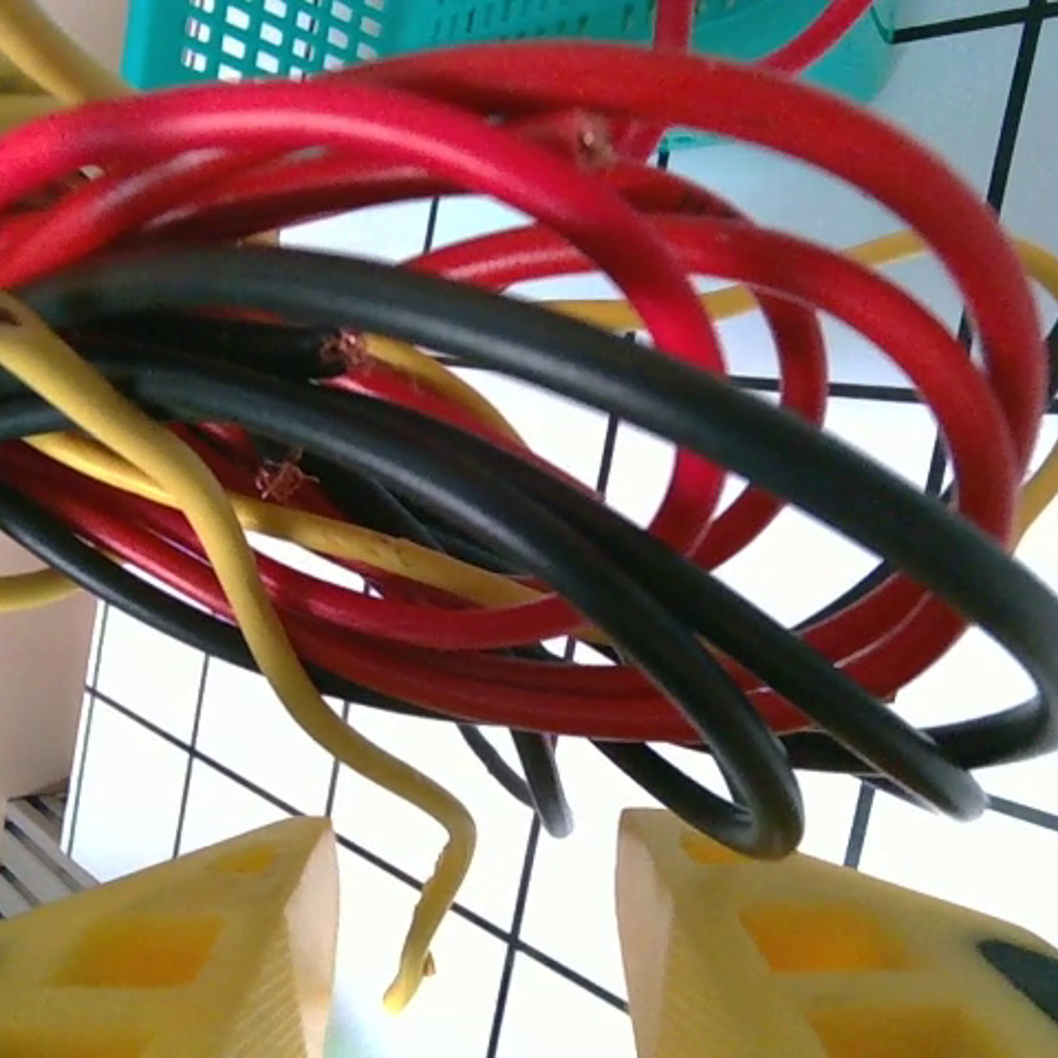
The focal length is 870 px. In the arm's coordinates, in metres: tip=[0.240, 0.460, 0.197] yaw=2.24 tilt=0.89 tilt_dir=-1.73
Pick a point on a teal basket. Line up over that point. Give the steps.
Teal basket: at (181, 42)
Where the gripper would land: (908, 739)
Error right in the picture: about -0.190 m
Error up in the picture: about 0.241 m
Picture right, in the arm's axes = (cos(yaw), sin(yaw)) = (cos(2.24), sin(2.24)) = (-0.620, 0.784)
Picture up, in the arm's axes = (-sin(yaw), cos(yaw)) = (-0.784, -0.620)
Move = error right * picture right + error up * picture up = -0.190 * (-0.620, 0.784) + 0.241 * (-0.784, -0.620) = (-0.071, -0.298) m
New position = tip + move = (0.240, 0.460) + (-0.071, -0.298) = (0.169, 0.162) m
Length of the move = sqrt((-0.071)^2 + (-0.298)^2) = 0.306 m
Lined up before the move (within 0.02 m)? 0.306 >= 0.02, so no
